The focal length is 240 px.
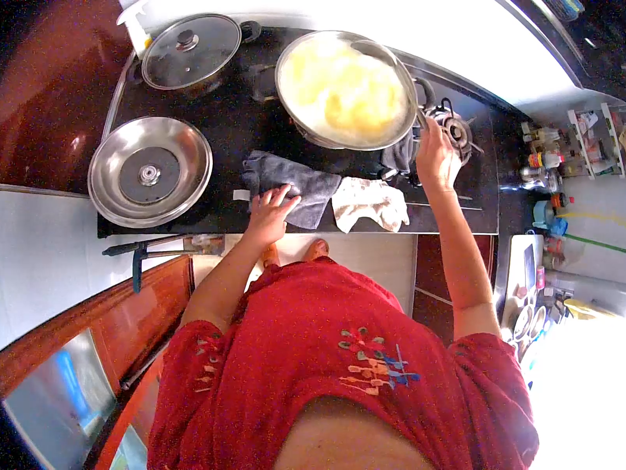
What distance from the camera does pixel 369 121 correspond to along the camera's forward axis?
0.448 metres

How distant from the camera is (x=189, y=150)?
19.17 inches

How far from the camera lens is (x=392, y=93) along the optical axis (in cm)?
45.6

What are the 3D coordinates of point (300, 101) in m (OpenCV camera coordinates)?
(-0.029, -0.267, 0.428)

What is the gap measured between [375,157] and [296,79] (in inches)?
11.56

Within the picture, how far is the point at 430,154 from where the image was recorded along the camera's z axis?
1.149 ft

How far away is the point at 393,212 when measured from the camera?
1.993 ft

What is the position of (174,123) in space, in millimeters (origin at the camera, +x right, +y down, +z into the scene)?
(-360, -283, 491)

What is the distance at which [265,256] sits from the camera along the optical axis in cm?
130.8

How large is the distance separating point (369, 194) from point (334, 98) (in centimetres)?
25.6

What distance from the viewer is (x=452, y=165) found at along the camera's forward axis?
13.35 inches

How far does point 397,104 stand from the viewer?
0.458 m

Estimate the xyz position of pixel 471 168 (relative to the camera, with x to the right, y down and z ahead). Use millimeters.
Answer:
(577, -250, 721)

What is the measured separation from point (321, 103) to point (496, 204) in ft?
2.483

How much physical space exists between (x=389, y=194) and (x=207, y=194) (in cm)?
45.9

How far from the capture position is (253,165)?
53.5 centimetres
